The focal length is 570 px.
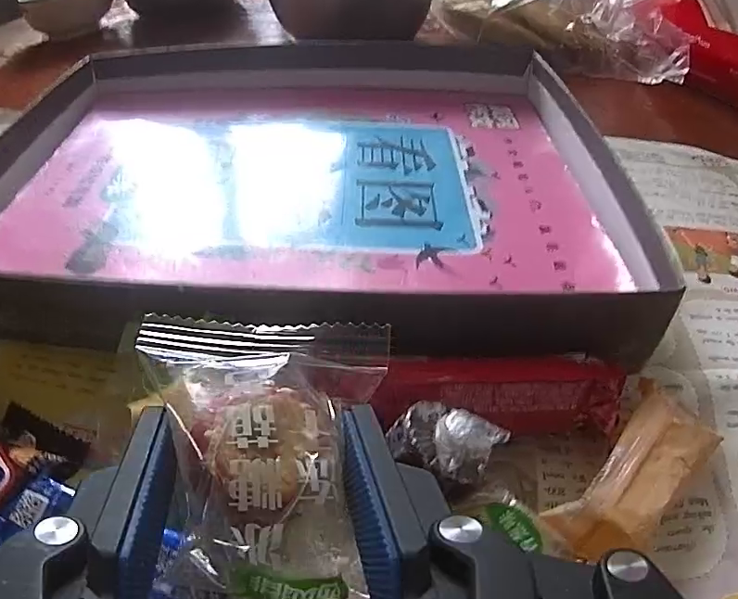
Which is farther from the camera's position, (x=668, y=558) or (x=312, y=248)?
(x=312, y=248)

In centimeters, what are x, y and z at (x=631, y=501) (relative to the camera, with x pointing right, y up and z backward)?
(7.5, -5.5, -14.0)

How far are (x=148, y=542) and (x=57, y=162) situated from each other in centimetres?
26.6

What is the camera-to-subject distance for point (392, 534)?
0.079 m

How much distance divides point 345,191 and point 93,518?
20.4cm

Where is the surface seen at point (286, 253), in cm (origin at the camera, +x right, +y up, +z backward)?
(-3.3, 1.8, -22.4)

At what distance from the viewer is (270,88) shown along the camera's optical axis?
343mm

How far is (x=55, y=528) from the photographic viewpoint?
0.223 feet

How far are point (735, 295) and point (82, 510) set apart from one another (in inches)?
10.68

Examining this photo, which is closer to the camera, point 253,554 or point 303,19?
point 253,554

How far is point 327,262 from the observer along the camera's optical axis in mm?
221

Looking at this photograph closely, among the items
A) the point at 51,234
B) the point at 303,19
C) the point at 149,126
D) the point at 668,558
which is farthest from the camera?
the point at 303,19

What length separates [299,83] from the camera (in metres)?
0.344

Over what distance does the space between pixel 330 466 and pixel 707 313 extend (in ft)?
0.656

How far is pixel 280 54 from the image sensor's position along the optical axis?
33.5cm

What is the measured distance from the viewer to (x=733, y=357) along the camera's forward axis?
0.202m

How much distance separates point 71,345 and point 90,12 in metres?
0.463

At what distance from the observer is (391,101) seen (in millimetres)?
334

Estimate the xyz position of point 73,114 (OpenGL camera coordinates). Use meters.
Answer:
(-0.182, 0.117, -0.308)

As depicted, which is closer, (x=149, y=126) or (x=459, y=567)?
(x=459, y=567)

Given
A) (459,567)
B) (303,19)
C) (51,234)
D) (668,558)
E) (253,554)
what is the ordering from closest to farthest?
(459,567)
(253,554)
(668,558)
(51,234)
(303,19)

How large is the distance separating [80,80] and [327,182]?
196mm

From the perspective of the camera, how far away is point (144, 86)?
340 millimetres
